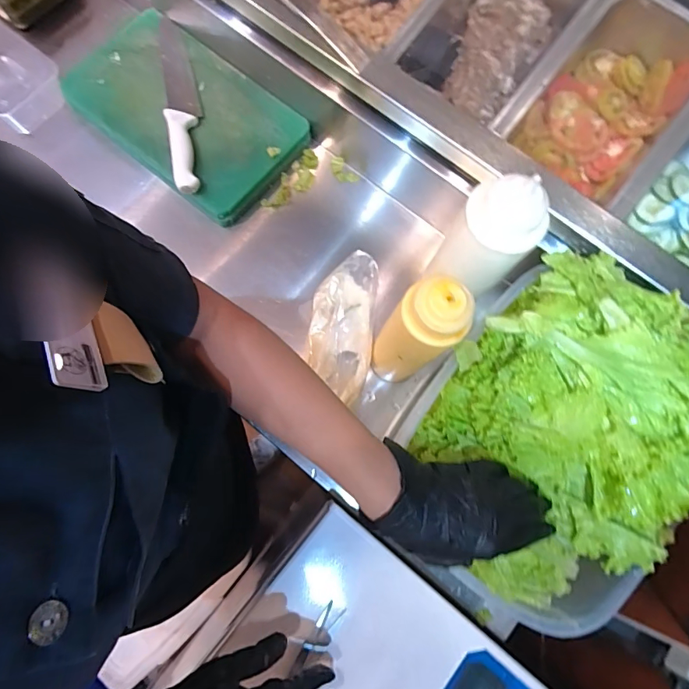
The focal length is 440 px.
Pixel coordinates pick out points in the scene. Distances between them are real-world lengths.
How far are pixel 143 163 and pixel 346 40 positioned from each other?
0.325 meters

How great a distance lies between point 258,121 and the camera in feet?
2.095

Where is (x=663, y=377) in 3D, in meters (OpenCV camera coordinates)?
(0.278, 0.030, 0.403)

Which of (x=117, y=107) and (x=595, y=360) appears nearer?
(x=595, y=360)

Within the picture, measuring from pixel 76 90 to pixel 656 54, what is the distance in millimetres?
814

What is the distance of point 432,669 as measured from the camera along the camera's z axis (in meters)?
0.463

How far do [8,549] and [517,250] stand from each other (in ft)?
1.389

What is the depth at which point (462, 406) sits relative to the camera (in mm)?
444

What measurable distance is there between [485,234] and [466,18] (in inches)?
17.37

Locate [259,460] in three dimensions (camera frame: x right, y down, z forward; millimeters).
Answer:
(-243, 329, 1207)

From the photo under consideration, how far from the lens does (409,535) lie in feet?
1.062

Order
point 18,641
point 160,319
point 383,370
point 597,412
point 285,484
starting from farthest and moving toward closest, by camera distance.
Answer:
point 285,484, point 383,370, point 597,412, point 160,319, point 18,641

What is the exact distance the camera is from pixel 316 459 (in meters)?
0.339

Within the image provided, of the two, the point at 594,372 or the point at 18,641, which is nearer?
the point at 18,641

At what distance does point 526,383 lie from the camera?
0.410 meters

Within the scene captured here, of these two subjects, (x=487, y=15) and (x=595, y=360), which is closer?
(x=595, y=360)

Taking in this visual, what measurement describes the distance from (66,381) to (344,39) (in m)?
0.537

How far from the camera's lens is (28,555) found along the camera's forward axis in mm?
176

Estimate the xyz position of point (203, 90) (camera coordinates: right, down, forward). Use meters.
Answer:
(-0.211, -0.374, 0.646)

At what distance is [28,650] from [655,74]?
872 millimetres

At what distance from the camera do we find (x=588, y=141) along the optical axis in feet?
1.989

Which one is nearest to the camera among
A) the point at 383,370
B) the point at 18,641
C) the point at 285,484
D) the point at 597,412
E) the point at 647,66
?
the point at 18,641

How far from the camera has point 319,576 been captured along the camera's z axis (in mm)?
484
